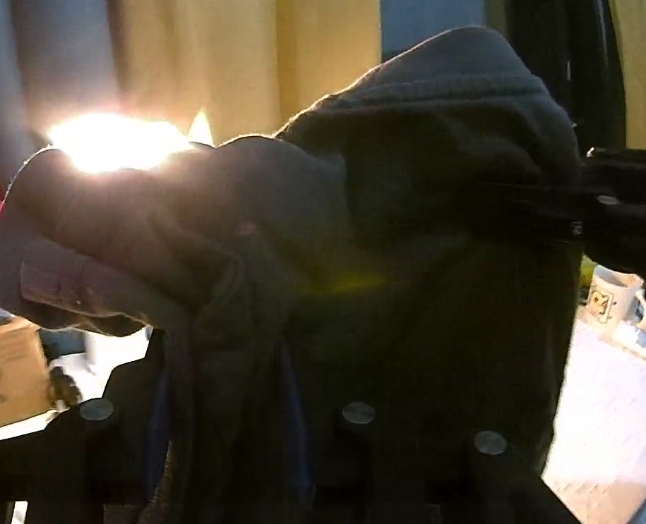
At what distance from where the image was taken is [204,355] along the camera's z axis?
9.9 cm

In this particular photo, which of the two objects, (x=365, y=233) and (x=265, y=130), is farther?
(x=265, y=130)

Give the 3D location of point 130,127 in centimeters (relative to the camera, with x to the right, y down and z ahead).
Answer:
(-21.4, -15.2, 43.5)

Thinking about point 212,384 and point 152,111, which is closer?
point 212,384

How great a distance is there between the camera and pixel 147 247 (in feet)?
0.348

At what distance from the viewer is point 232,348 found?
4.02 inches

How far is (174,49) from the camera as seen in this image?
44.5cm

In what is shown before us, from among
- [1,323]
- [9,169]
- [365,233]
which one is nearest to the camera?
[365,233]

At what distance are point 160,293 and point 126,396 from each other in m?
0.030

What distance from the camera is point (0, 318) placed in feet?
1.251

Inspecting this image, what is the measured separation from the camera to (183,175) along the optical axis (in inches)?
4.62

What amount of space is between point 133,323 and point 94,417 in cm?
4.0

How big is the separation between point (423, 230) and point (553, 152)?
0.055 m

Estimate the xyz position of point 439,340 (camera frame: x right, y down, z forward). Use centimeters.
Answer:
(3.6, 2.4, 12.9)

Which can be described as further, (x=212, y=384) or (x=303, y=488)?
(x=212, y=384)

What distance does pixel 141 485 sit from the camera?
63 mm

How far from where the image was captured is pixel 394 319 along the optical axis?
127 mm

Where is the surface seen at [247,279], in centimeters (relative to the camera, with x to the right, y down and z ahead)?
(-1.9, 0.4, 10.8)

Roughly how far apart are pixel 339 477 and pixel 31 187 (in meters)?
0.112

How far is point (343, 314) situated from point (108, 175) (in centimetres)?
7.8

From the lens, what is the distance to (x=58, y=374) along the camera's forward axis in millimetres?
473

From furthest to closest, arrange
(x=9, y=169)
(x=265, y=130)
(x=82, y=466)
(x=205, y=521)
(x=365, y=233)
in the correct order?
(x=265, y=130), (x=9, y=169), (x=365, y=233), (x=205, y=521), (x=82, y=466)

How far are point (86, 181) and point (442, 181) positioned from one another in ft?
0.349
